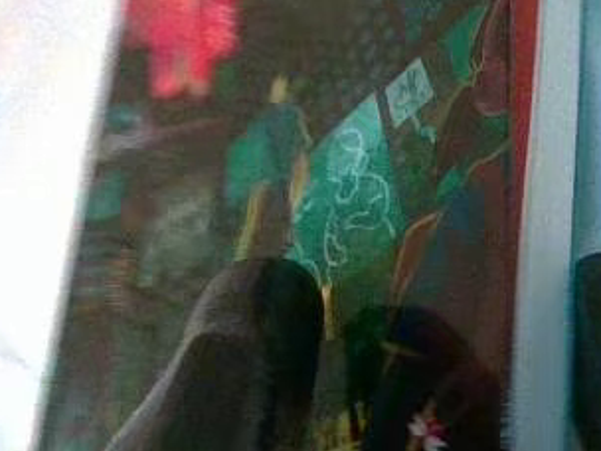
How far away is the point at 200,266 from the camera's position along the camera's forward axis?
156 millimetres

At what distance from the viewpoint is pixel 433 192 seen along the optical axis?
10.6 centimetres

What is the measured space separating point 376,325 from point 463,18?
0.04m

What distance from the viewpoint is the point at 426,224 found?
0.11 m

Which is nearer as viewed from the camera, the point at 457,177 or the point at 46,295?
the point at 457,177

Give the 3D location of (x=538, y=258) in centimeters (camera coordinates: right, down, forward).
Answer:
(2.8, 0.4, 9.4)

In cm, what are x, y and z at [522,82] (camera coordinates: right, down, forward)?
(2.8, -1.8, 10.1)

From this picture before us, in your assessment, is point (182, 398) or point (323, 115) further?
point (323, 115)

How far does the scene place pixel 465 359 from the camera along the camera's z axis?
0.09 m

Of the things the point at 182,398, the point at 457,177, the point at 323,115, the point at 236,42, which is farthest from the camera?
the point at 236,42

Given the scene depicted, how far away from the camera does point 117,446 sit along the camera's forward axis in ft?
0.23

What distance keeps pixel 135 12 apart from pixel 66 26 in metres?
0.06

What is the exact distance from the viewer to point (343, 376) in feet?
0.36

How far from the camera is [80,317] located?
0.646 ft

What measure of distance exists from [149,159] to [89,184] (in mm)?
23

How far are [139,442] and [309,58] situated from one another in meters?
0.09

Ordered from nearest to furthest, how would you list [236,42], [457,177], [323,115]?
1. [457,177]
2. [323,115]
3. [236,42]

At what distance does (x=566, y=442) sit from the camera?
0.09m

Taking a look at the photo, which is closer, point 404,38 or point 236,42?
point 404,38

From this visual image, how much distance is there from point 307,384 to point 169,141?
4.03 inches

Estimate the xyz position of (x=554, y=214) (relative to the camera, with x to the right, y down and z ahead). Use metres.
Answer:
(0.031, -0.001, 0.096)

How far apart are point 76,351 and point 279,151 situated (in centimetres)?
8.1

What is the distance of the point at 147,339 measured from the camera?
165 mm
